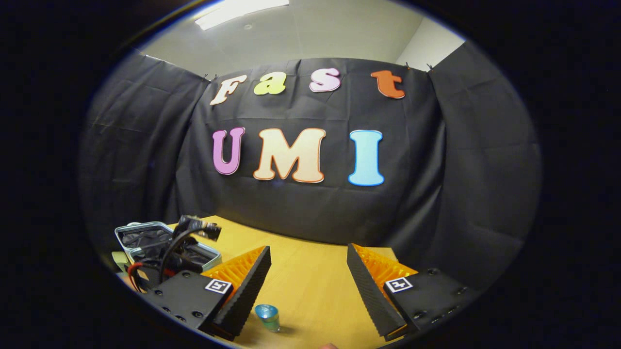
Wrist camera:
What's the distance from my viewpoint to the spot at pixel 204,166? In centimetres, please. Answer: 88.0 cm from the camera.
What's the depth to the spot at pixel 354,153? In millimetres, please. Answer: About 742 mm.
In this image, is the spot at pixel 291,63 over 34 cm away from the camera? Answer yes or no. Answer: yes
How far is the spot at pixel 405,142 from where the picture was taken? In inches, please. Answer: Maybe 26.6 in.
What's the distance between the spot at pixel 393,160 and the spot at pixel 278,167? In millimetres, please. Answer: About 582 mm, straight-line.
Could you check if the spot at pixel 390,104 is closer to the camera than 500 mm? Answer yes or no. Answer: no
